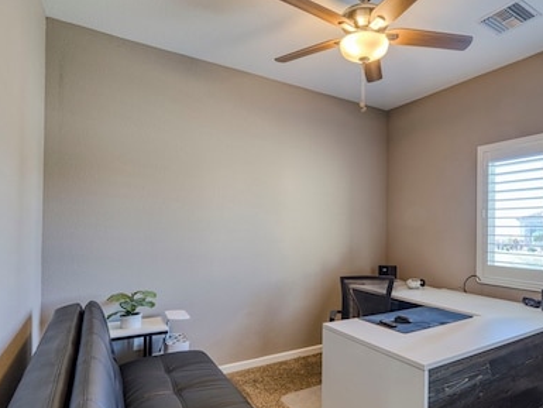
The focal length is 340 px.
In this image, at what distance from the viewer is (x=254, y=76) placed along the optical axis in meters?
3.35

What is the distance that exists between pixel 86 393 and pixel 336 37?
254cm

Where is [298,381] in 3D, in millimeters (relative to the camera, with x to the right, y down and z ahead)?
(249, 1510, 2813)

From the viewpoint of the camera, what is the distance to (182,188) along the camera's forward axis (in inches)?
119

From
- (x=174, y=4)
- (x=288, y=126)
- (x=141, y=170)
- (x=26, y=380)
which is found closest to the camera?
(x=26, y=380)

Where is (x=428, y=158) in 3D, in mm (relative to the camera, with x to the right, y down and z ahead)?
(1672, -471, 3449)

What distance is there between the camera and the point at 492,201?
276 cm

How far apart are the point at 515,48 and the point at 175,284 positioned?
3285 mm

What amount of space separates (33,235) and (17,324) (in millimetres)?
624

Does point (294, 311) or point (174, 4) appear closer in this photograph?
point (174, 4)

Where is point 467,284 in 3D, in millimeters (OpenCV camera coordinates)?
(1834, 748, 2908)

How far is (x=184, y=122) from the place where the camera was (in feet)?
10.0

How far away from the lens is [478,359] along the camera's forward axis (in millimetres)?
1483

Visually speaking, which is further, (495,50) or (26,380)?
(495,50)

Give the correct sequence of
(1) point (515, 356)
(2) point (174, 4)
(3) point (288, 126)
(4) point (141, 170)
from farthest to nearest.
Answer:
1. (3) point (288, 126)
2. (4) point (141, 170)
3. (2) point (174, 4)
4. (1) point (515, 356)

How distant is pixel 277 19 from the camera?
7.99ft

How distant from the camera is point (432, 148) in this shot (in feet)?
11.2

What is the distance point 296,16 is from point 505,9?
4.41ft

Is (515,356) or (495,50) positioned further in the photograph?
(495,50)

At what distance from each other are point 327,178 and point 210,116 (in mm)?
1317

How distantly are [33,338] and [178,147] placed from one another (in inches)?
63.9

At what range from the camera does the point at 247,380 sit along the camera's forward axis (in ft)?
9.47

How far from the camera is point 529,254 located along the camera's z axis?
2.45 m
